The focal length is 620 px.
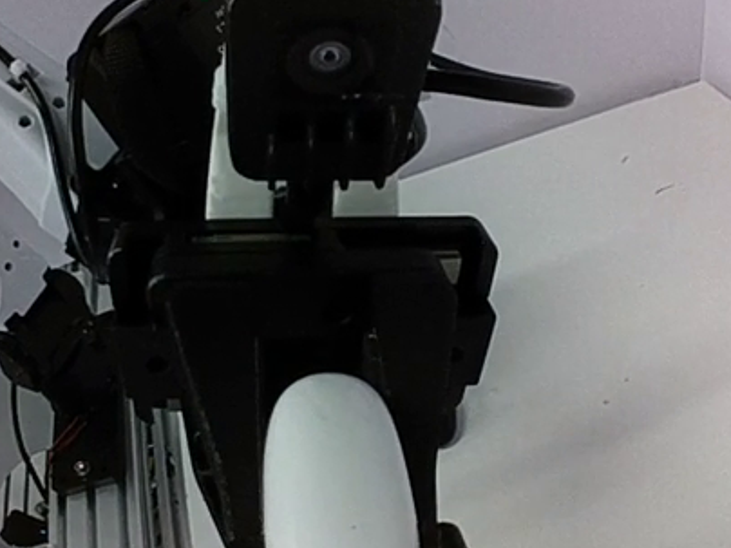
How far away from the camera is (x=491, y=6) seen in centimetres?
59.6

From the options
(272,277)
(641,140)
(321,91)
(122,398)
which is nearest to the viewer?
(321,91)

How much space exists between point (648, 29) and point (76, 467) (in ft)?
2.52

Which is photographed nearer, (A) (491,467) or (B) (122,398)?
(A) (491,467)

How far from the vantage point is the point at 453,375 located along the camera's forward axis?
18.2 cm

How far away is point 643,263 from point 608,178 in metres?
0.12

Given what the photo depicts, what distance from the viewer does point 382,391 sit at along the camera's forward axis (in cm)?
12.6

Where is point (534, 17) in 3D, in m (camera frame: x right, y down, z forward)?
(0.185, -0.274, 0.615)

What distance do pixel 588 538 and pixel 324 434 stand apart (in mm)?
355

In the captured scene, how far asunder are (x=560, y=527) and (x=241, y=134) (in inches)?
14.61

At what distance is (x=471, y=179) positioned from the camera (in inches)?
25.91

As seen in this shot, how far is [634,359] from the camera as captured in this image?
46.4 centimetres

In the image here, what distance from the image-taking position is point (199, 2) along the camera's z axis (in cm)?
18.1

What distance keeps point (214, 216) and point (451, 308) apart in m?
0.07

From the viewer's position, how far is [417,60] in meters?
0.10

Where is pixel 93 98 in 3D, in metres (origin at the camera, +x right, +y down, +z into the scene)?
(-0.096, -0.062, 0.200)

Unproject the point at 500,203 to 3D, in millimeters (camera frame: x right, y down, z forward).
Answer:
(138, -71, 622)

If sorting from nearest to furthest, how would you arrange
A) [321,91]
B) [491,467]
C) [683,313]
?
[321,91] → [491,467] → [683,313]

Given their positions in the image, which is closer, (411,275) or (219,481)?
(219,481)

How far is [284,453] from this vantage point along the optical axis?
0.10 meters

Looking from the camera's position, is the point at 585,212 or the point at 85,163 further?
the point at 585,212

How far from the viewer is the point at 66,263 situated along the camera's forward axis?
456mm

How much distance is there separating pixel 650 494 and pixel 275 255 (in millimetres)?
361
